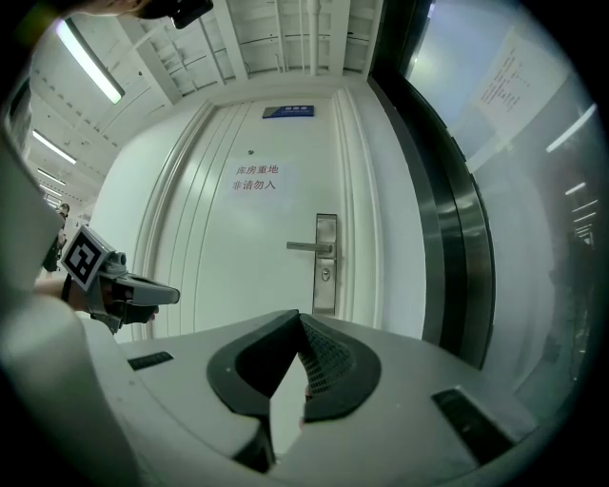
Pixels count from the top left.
Please report the distance between the lens and the small round cylinder at pixel <325, 274>. Answer in inches.
The small round cylinder at pixel <325, 274> sits about 18 in away.
What depth does the camera see the metal lever at pixel <306, 246> at? Answer in inches.
Estimated at 16 in.
Distance from camera: which is greater, point <214, 168> or point <324, 247>?
That's point <214, 168>.
Find the distance between point <180, 328> and the camera. Answer in inches.
16 in or so.
From this vantage point, how far off is point <262, 197>? Answer in inches.
It's about 21 in away.
